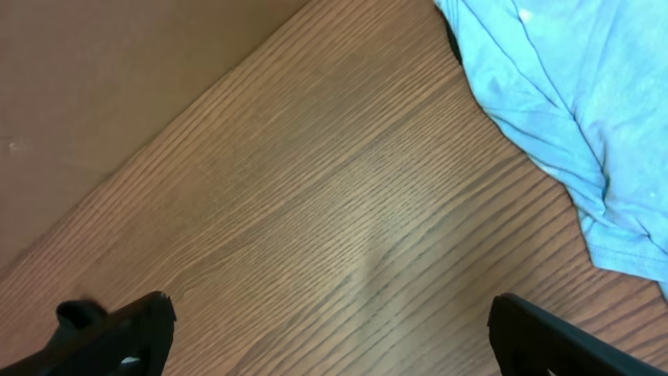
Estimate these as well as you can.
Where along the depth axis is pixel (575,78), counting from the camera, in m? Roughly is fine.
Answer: roughly 0.26 metres
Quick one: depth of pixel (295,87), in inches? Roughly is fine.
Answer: roughly 14 inches
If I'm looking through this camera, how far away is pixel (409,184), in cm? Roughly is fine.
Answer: roughly 30 centimetres
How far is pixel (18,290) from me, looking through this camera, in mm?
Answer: roughly 410 millimetres
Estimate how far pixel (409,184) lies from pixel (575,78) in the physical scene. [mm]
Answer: roughly 150 millimetres
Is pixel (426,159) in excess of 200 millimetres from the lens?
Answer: yes
